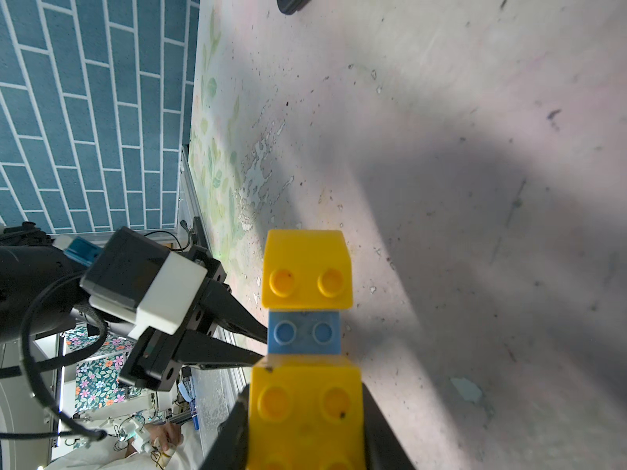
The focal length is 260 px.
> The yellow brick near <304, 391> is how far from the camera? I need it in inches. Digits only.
2.8
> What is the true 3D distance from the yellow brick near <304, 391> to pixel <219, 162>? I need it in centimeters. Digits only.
36.8
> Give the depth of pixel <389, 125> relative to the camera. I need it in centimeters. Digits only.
14.1
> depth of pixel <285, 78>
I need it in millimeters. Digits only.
223
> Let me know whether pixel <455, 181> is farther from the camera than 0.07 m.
yep
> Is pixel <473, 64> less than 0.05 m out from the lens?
nope
